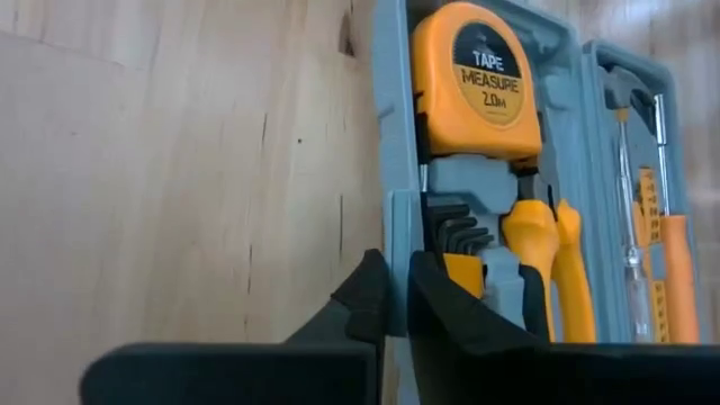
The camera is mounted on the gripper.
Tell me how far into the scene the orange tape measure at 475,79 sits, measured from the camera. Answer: 5.1 in
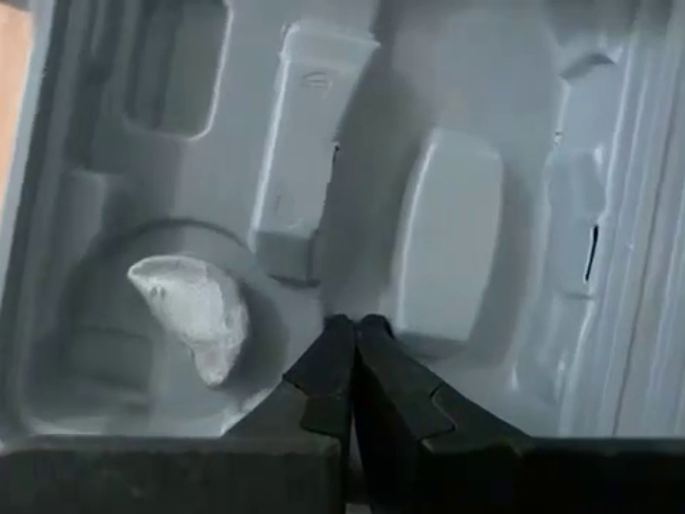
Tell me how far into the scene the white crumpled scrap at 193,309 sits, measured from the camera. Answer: 4.7 in
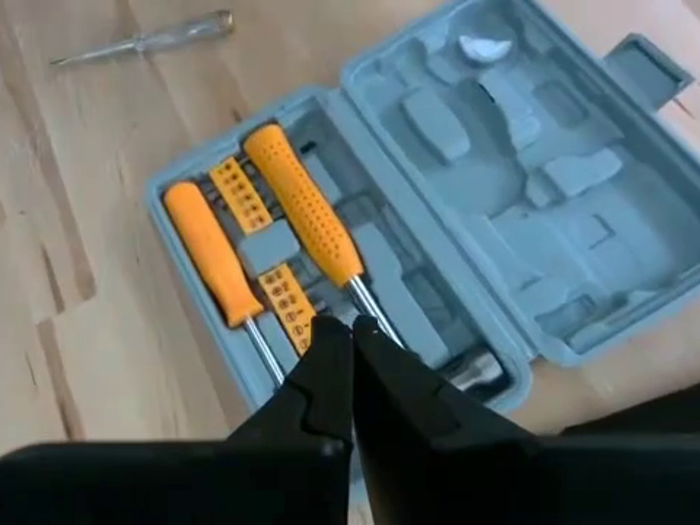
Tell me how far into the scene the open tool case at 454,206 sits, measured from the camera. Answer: 10.0 in
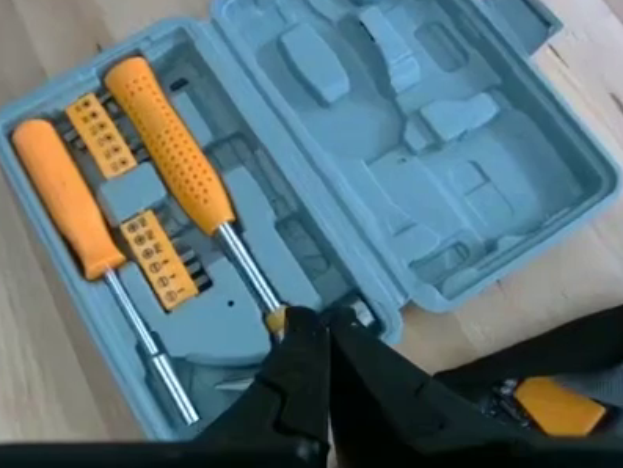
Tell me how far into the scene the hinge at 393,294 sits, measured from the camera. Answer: 8.9 in
